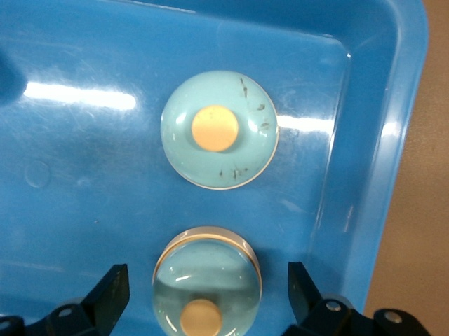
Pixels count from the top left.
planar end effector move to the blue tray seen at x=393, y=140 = Right 90 mm, up 77 mm.
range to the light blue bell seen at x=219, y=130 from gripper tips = 91 mm.
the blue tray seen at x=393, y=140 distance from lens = 128 mm.
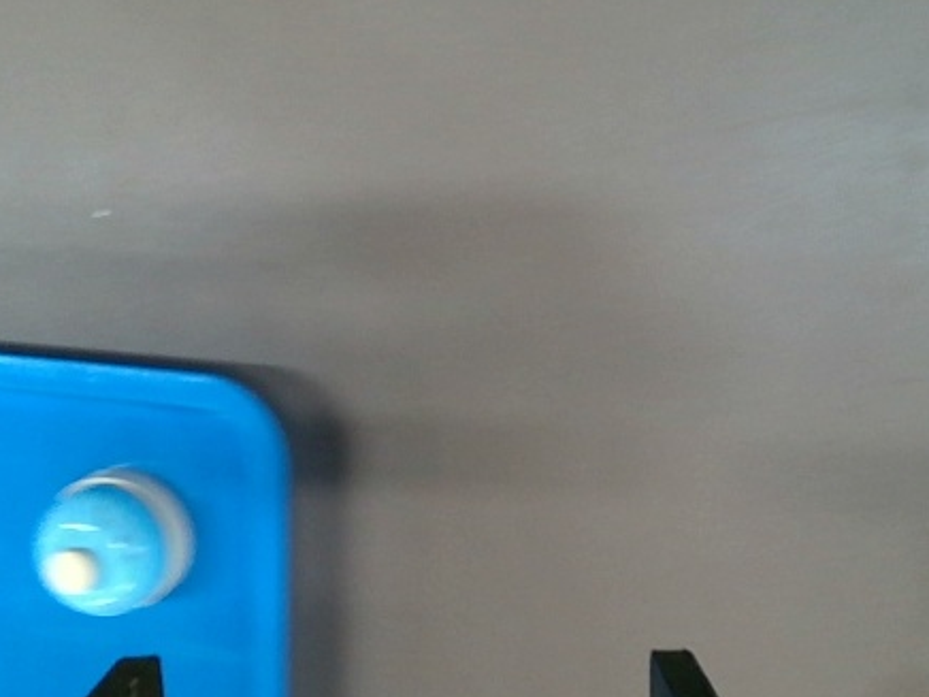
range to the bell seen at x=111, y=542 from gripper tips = 229 mm.
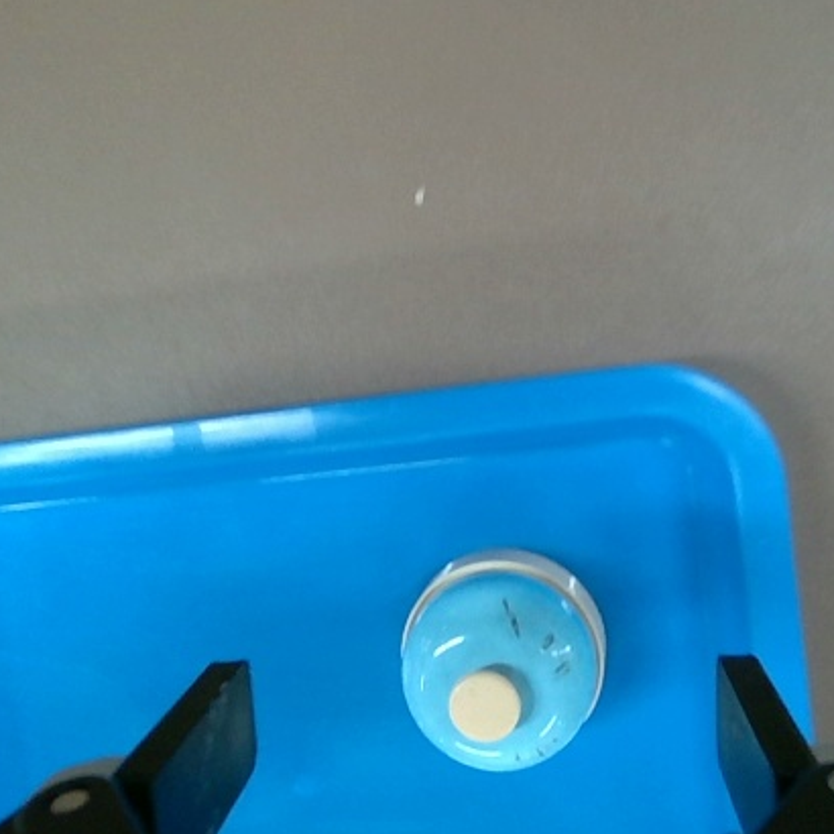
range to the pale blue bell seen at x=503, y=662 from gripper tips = 57 mm.
